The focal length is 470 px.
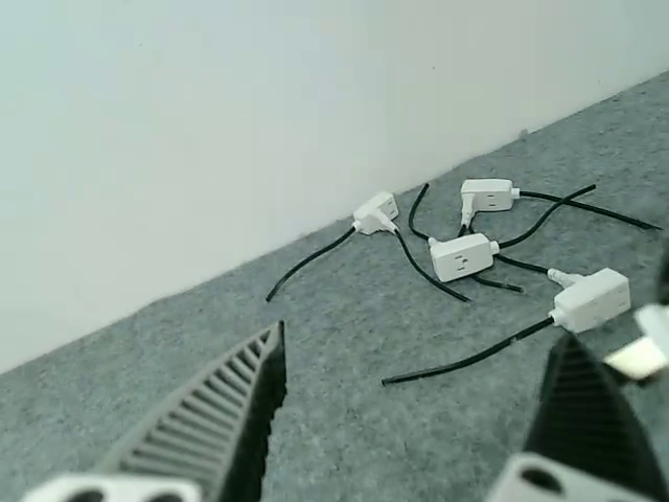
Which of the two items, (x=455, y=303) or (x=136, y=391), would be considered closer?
(x=455, y=303)

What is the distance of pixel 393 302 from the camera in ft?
1.371

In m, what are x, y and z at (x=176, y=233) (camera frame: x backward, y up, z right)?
(-0.513, 0.019, -0.170)

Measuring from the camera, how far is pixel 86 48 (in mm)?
416

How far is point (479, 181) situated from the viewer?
479 mm

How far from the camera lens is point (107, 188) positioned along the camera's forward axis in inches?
18.45

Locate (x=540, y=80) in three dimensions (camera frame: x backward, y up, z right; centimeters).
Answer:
(-60.1, 21.8, 26.5)

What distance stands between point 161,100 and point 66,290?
0.220 m

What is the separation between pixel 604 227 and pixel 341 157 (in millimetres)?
278

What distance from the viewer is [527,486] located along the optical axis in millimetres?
75

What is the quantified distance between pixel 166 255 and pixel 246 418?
0.461 meters

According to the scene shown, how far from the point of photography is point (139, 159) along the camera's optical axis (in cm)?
46.9

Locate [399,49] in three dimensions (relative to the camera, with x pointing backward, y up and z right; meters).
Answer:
(-0.518, 0.221, 0.074)

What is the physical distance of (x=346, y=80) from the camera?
0.510m

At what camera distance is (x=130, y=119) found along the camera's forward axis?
0.451m

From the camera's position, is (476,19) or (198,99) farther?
(476,19)

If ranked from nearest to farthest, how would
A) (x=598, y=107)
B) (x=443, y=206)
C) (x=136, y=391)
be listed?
(x=136, y=391)
(x=443, y=206)
(x=598, y=107)

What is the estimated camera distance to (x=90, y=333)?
0.523 m

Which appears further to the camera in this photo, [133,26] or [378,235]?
[378,235]

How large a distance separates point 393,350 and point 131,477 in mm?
312

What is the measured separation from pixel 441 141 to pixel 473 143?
0.047 m

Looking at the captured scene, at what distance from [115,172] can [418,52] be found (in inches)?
13.63

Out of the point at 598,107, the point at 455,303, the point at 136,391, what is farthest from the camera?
the point at 598,107
